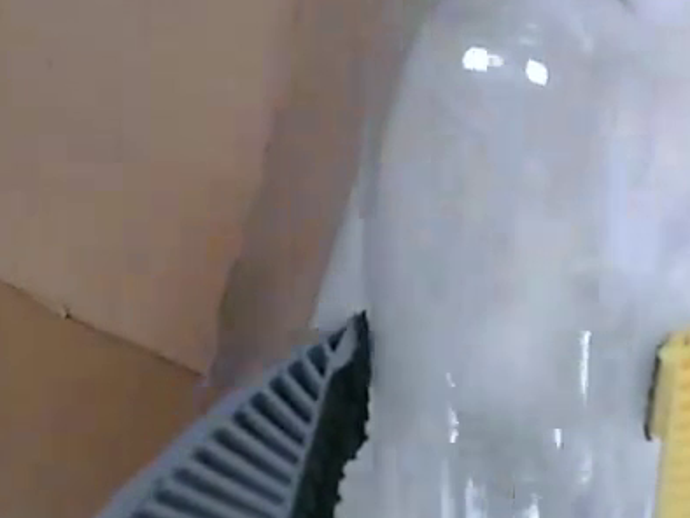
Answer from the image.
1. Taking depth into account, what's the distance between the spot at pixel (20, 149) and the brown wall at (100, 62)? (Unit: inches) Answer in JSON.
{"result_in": 1.2}
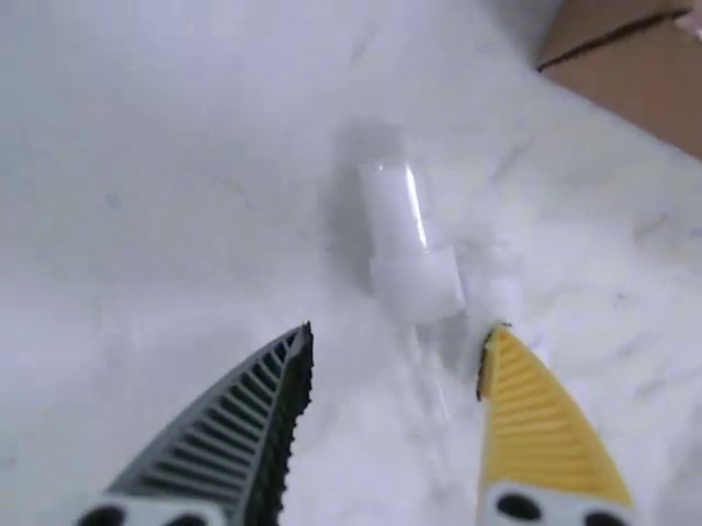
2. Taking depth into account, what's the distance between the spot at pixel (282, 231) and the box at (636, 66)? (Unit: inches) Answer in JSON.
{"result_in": 3.9}
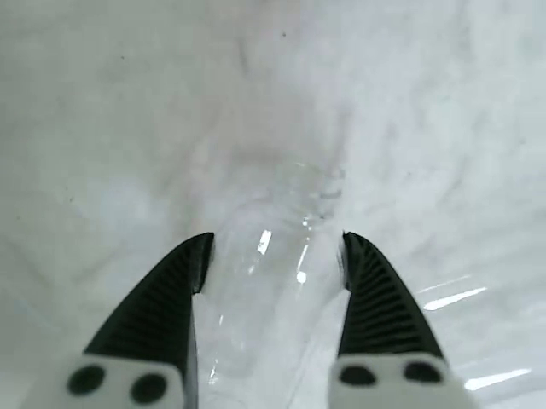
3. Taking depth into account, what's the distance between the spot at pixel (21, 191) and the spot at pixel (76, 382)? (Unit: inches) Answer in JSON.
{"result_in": 3.6}
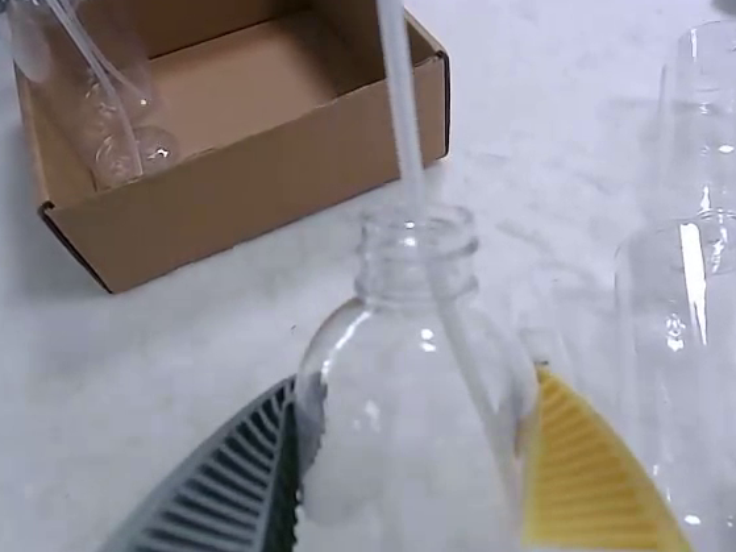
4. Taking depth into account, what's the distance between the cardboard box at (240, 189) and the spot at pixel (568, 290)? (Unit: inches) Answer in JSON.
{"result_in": 5.2}
